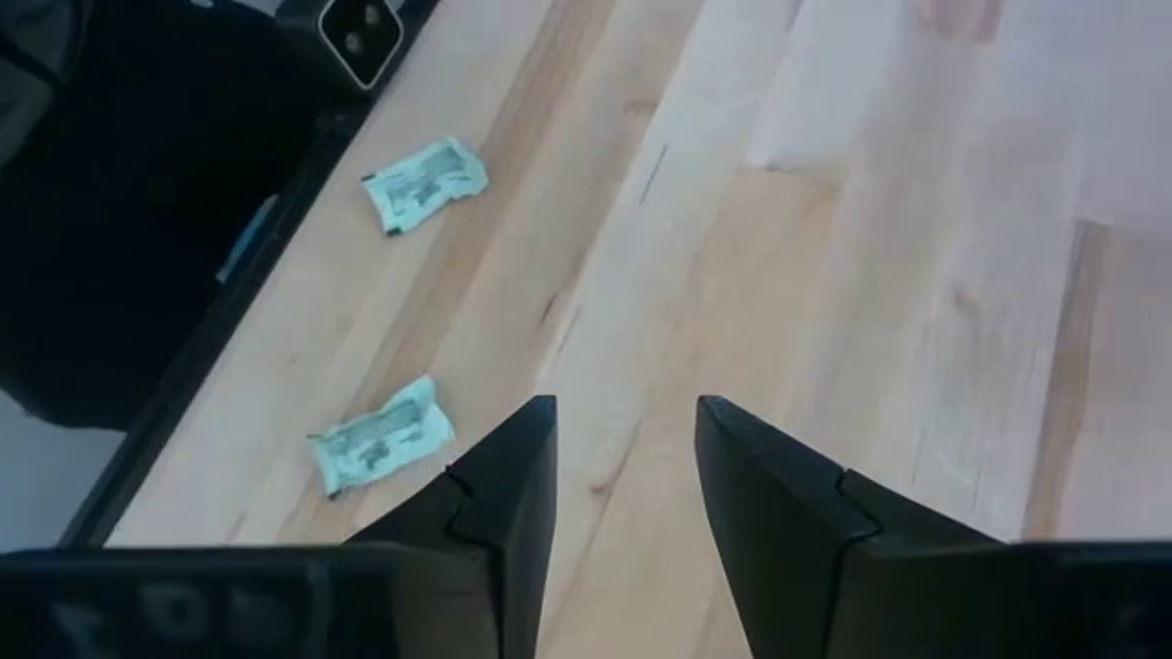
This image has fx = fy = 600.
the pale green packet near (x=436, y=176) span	5.1 cm
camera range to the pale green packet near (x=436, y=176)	27.5 cm
